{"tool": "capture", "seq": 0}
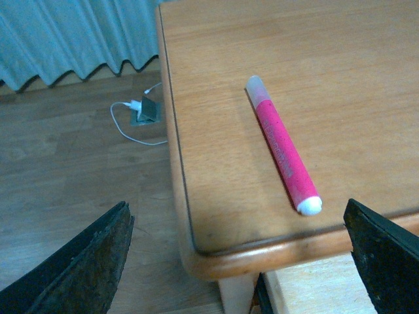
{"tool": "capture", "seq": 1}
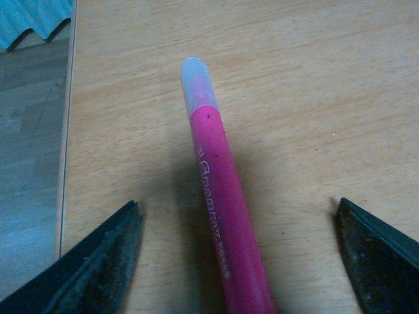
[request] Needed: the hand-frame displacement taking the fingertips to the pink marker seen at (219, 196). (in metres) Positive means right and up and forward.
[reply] [-0.005, +0.007, +0.003]
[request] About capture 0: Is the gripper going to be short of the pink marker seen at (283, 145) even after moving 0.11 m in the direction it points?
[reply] no
